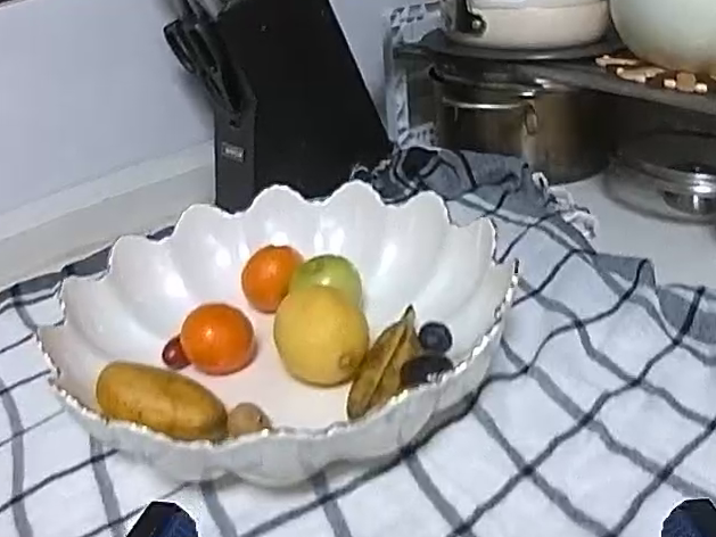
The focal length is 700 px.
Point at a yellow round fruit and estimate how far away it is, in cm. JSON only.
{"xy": [319, 328], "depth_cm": 38.6}
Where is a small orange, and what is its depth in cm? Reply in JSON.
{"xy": [219, 332], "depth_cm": 40.7}
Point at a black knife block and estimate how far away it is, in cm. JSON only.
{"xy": [306, 122], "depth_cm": 61.0}
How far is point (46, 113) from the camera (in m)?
0.560
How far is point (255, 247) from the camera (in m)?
0.510
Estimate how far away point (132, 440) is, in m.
0.300
